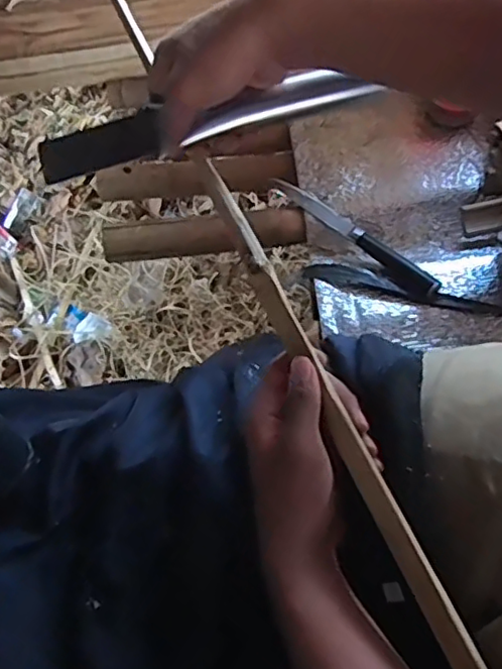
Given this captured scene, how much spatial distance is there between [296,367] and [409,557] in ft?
0.449

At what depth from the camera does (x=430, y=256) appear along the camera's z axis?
0.665 meters

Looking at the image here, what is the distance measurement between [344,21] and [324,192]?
33.0 centimetres

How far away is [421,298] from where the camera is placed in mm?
632

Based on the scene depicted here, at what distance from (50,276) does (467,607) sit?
3.455ft

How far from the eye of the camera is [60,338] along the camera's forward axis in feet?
3.970

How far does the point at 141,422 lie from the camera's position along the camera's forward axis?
571 mm

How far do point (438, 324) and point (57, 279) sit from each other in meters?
0.861

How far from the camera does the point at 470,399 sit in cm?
43.5

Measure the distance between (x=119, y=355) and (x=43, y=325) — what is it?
18.8 centimetres

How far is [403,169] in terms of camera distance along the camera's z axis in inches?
27.19

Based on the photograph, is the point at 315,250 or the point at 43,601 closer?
the point at 43,601

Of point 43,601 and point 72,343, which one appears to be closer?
point 43,601

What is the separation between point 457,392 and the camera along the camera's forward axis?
0.441m

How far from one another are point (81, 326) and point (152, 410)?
0.639m

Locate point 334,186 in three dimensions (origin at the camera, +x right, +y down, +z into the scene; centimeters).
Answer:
(9.4, -16.8, 69.8)

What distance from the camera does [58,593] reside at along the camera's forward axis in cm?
49.5

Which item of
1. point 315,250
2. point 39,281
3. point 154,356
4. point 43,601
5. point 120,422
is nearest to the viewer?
point 43,601

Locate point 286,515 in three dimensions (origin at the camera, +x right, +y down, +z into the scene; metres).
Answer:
(0.023, 0.114, 0.399)

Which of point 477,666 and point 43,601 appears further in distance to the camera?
point 43,601

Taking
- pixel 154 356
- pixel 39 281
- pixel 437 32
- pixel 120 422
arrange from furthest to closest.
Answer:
pixel 39 281
pixel 154 356
pixel 120 422
pixel 437 32

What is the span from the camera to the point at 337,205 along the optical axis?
2.270ft

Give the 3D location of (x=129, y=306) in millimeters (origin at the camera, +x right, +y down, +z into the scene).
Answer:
(-228, -54, 1168)
